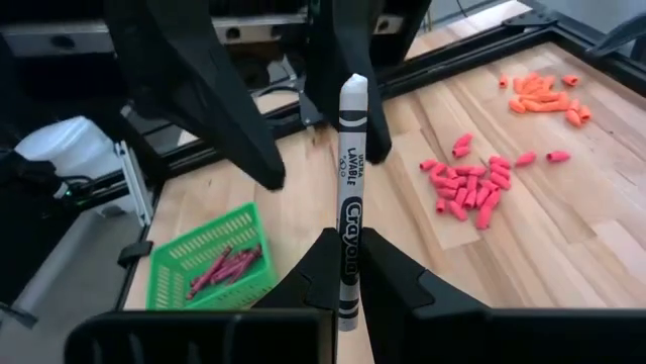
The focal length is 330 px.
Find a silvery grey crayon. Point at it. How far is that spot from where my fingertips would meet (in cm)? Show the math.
Where the fingertips would meet: pixel (354, 239), depth ≈ 10.9 cm
Silvery grey crayon: pixel (347, 202), depth ≈ 9.7 cm
Forward = object depth - fingertip depth = 9.7 - 10.9 = -1.2 cm
Right of the fingertips ≈ -0.3 cm
Down from the fingertips ≈ -1.3 cm
Total distance = √(forward² + right² + down²) = √((-1.2)² + (-0.3)² + (-1.3)²) = 1.8 cm
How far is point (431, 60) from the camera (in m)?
0.58
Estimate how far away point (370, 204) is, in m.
0.43
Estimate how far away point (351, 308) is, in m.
0.10
